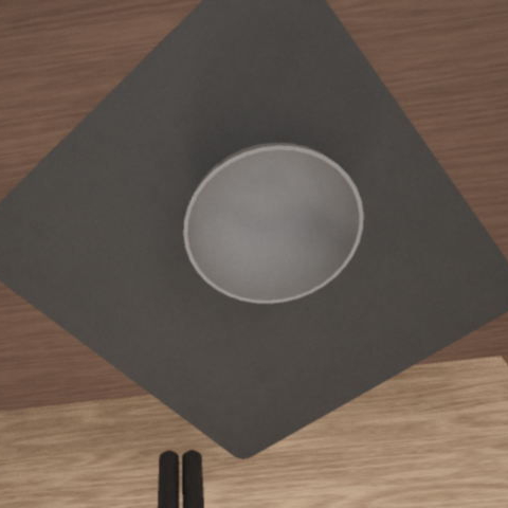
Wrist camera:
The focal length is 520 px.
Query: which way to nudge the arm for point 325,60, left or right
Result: right
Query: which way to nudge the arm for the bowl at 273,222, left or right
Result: right
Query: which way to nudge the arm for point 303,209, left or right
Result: right
